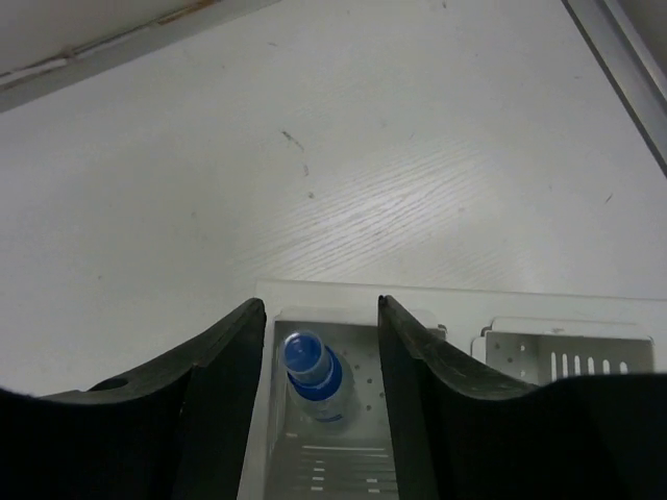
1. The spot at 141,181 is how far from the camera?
Approximately 326mm
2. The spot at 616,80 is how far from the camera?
Approximately 341mm
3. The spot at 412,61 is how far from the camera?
Approximately 339mm
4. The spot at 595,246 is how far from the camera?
Approximately 315mm
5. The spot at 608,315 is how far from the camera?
Approximately 182mm
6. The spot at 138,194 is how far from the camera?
Approximately 324mm
